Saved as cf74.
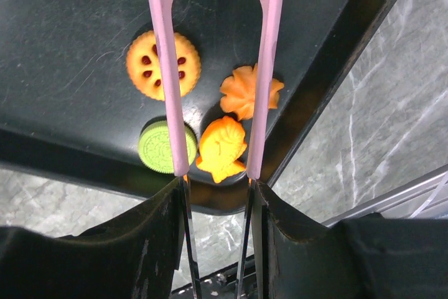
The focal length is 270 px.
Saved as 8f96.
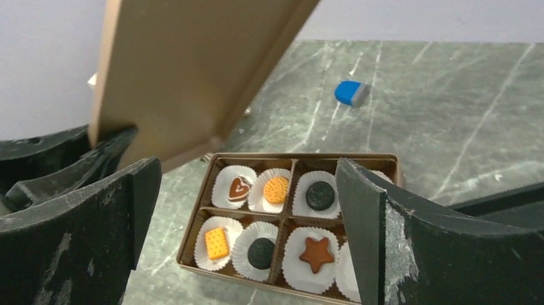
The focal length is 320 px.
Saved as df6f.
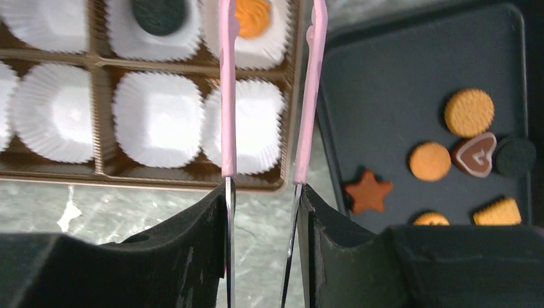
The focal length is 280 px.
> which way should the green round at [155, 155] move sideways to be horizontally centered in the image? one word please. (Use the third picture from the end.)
right
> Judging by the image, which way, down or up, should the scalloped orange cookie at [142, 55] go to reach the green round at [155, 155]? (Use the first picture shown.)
down
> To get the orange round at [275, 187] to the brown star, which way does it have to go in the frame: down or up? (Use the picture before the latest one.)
down
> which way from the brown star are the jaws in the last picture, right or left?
left
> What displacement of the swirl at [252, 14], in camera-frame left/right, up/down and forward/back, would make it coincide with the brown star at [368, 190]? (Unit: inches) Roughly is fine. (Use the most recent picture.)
5 inches right, 6 inches down, 2 inches forward
